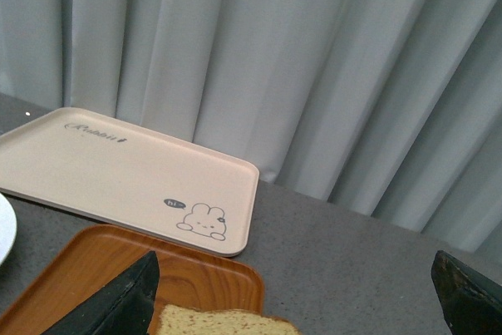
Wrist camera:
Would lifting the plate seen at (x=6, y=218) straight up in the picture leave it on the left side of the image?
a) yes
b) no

a

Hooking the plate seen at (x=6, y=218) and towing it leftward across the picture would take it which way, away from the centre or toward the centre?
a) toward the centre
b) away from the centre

b

